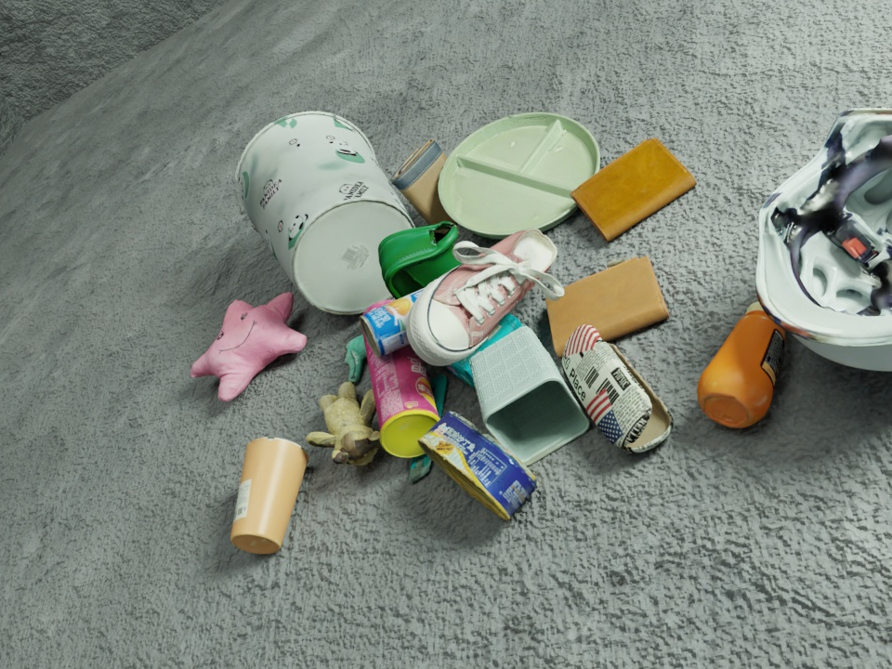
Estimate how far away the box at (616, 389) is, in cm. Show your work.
Edges: (568, 339), (656, 446)
Real size parallel to the image plane ≈ 14.0 cm
Size in pixels = √((656 − 568)² + (446 − 339)²) = 139 px
Focal length ≈ 850 px
Depth = focal length × real size ÷ size in pixels = 850 × 14.0 ÷ 139 = 85.6 cm
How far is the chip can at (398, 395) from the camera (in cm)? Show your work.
Edges: (396, 350), (414, 456)
Real size parallel to the image plane ≈ 12.9 cm
Size in pixels = √((414 − 396)² + (456 − 350)²) = 108 px
Depth = focal length × real size ÷ size in pixels = 850 × 12.9 ÷ 108 = 101.5 cm
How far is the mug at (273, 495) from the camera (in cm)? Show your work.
Edges: (280, 438), (257, 554)
Real size parallel to the image plane ≈ 14.2 cm
Size in pixels = √((280 − 257)² + (554 − 438)²) = 118 px
Depth = focal length × real size ÷ size in pixels = 850 × 14.2 ÷ 118 = 102.3 cm
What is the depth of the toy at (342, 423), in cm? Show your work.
Edges: (346, 381), (346, 463)
Real size parallel to the image plane ≈ 10.2 cm
Size in pixels = 463 − 381 = 82 px
Depth = focal length × real size ÷ size in pixels = 850 × 10.2 ÷ 82 = 105.7 cm
